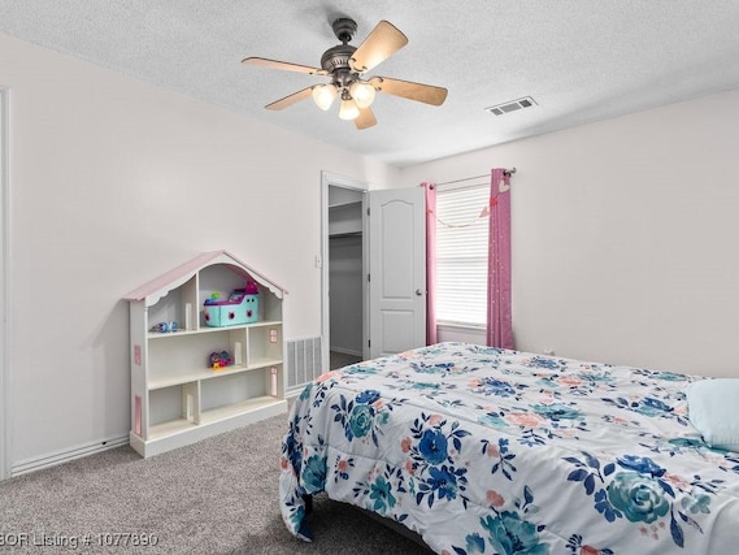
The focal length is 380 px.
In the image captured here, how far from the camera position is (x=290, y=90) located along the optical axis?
289 centimetres

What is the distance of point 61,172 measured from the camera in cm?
243

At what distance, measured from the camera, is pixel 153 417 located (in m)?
2.80

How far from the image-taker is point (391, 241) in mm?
4453

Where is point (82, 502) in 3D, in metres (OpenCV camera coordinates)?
(-1.48, 1.16, 1.98)

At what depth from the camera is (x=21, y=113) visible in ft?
7.52

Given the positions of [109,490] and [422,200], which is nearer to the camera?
[109,490]

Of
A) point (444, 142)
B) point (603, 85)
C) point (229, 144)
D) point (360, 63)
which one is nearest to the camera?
point (360, 63)

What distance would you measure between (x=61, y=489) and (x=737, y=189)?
15.6 feet

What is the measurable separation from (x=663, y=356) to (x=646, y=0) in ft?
8.28

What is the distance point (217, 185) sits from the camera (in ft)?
10.4

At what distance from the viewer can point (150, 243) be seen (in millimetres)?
2811

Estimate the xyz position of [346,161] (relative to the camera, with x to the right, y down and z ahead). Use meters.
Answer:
(-0.26, -1.29, 4.29)

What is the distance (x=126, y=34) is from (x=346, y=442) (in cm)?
257

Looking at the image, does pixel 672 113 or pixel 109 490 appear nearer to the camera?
pixel 109 490

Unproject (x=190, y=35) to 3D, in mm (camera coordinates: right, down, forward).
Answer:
(-1046, -1409, 2236)

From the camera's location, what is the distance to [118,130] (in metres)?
2.67

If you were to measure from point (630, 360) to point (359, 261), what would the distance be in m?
3.51

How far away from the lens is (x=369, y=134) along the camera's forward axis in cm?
379

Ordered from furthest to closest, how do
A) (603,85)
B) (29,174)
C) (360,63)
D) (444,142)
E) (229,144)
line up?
(444,142) → (229,144) → (603,85) → (29,174) → (360,63)

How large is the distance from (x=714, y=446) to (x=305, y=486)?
1528mm

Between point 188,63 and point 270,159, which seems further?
point 270,159

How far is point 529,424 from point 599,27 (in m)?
2.18
